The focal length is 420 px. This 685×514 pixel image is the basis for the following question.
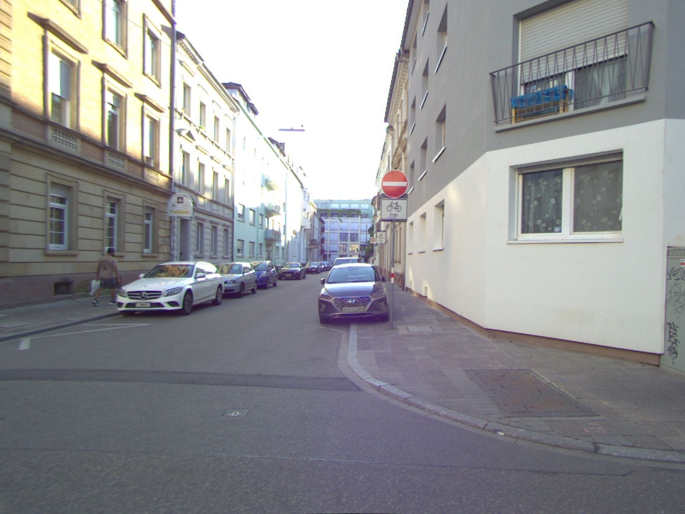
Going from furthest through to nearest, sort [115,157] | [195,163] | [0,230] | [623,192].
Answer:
[195,163]
[115,157]
[0,230]
[623,192]

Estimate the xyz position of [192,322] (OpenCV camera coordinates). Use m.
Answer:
(-3.45, 1.45, 9.81)

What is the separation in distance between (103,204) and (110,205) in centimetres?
54

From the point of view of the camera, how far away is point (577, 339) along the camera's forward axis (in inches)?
263

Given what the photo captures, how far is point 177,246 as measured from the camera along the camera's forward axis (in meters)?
23.4

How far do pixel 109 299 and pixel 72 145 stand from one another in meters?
5.08

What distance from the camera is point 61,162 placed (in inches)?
541

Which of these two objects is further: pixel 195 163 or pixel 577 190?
pixel 195 163

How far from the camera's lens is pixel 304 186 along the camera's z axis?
70385 millimetres

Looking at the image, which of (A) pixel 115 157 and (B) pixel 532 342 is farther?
(A) pixel 115 157

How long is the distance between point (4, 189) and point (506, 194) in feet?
41.2

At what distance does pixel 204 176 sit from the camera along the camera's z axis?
26363 millimetres

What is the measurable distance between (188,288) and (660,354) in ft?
35.6

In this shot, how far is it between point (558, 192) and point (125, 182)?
1635 centimetres

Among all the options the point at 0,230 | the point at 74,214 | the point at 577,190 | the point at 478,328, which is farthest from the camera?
the point at 74,214

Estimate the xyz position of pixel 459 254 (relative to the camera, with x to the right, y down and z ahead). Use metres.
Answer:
(2.66, -0.05, 9.50)

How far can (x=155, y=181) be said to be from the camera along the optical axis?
1982 cm

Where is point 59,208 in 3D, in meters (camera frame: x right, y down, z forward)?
(-9.24, -1.52, 14.08)

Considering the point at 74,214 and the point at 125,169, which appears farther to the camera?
the point at 125,169

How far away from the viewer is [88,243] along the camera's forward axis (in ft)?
49.8

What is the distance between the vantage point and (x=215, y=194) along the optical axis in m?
28.6

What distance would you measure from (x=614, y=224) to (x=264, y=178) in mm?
39103

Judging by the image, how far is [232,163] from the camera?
3213cm
